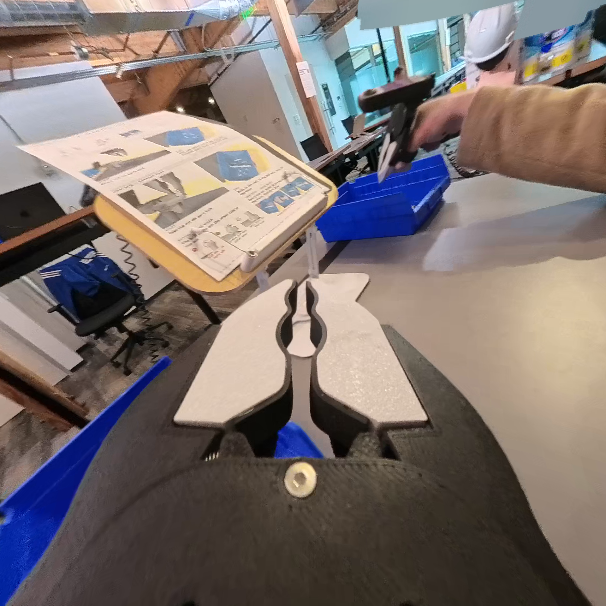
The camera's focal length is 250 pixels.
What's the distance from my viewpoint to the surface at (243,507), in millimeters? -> 45 millimeters
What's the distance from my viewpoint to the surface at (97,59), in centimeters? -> 347.3 centimeters
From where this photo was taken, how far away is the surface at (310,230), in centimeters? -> 46.4 centimeters
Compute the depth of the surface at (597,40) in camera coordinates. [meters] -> 1.312 meters
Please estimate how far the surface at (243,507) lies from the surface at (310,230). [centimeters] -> 45.2 centimeters
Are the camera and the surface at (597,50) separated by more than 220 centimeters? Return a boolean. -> false
